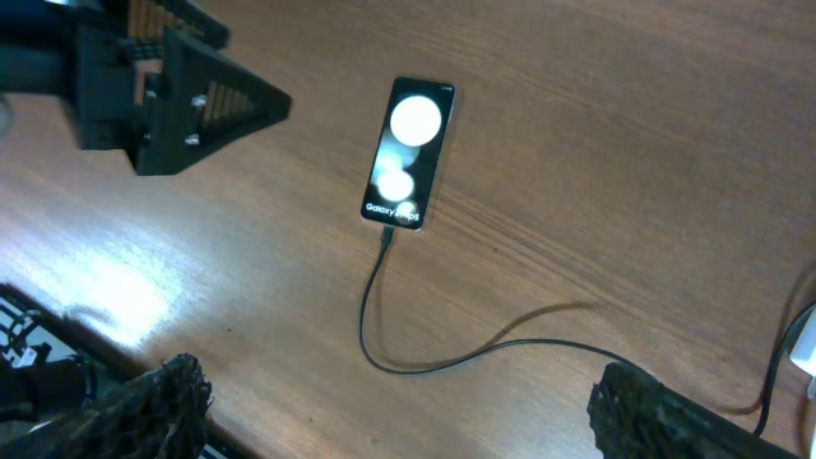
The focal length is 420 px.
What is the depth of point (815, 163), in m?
0.382
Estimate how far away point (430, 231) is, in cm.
44.2
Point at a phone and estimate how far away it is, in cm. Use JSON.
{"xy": [421, 101], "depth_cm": 46.0}
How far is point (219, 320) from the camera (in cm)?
47.5
